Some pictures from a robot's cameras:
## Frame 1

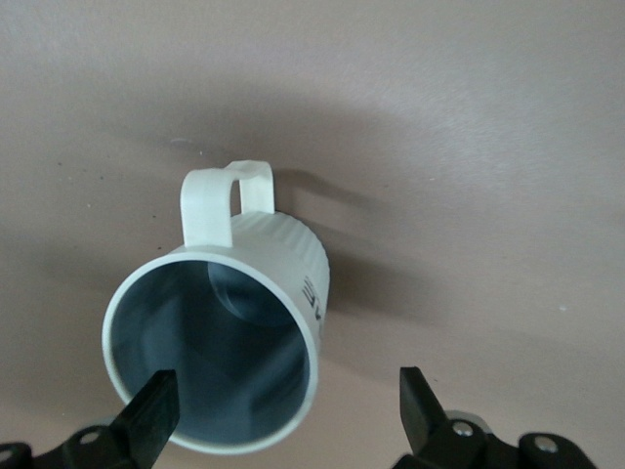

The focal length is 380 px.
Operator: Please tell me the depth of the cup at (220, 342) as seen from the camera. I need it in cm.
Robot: 20.4 cm
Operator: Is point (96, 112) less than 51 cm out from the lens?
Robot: yes
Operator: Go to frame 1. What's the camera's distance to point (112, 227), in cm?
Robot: 23.4 cm
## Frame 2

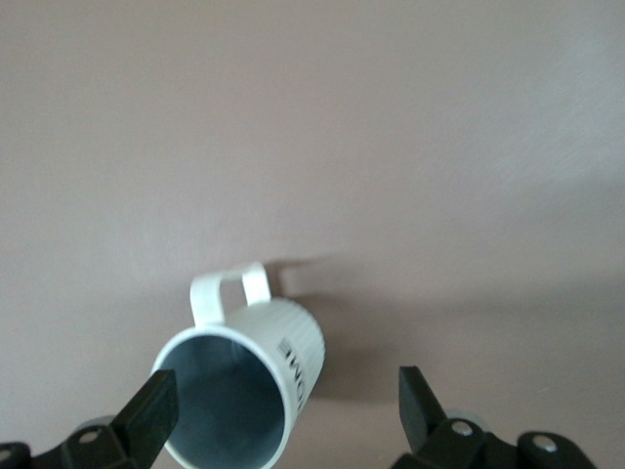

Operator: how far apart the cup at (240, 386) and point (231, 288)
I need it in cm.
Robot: 7.9 cm
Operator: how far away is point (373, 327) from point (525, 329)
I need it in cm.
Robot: 10.3 cm
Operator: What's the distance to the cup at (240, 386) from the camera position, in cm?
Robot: 25.5 cm
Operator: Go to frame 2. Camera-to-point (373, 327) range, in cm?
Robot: 27.7 cm
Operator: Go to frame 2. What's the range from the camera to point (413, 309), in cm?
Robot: 27.0 cm
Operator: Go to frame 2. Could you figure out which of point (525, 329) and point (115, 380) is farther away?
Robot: point (115, 380)
